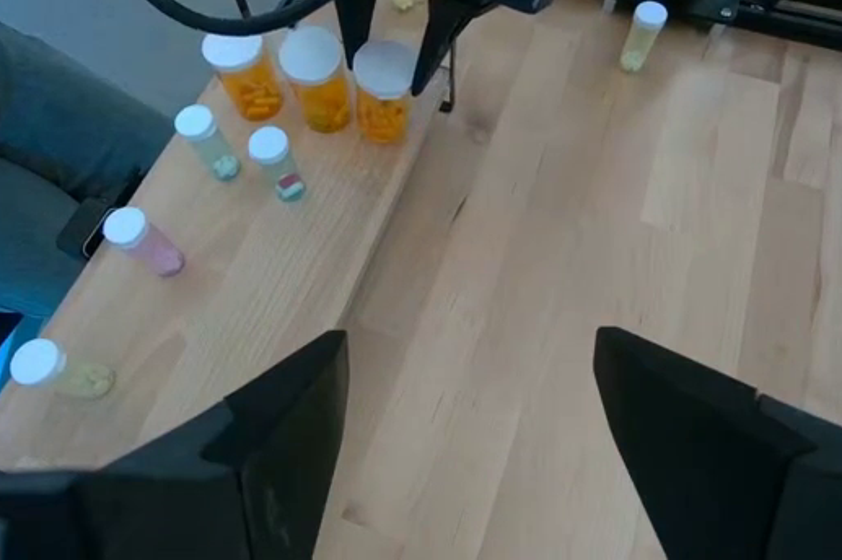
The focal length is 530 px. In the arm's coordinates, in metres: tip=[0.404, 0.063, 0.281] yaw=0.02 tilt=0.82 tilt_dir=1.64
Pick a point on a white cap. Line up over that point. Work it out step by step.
White cap: at (386, 61)
Going straight down, the gripper lands at: (466, 474)
Offset right in the image ≈ -0.051 m
Offset up in the image ≈ 0.253 m
Image right, in the arm's axes = (cos(yaw), sin(yaw)) = (cos(0.02), sin(0.02)) = (1.000, 0.020)
Image up, in the arm's axes = (-sin(yaw), cos(yaw)) = (-0.020, 1.000)
Move = offset right × image right + offset up × image up = -0.051 × (1.000, 0.020) + 0.253 × (-0.020, 1.000) = (-0.056, 0.252) m
Target = tip + move = (0.404, 0.063) + (-0.056, 0.252) = (0.348, 0.315) m
Length of the move = √((-0.056)² + 0.252²) = 0.258 m
Lined up to begin with (within 0.02 m)? 0.258 ≥ 0.02, so no
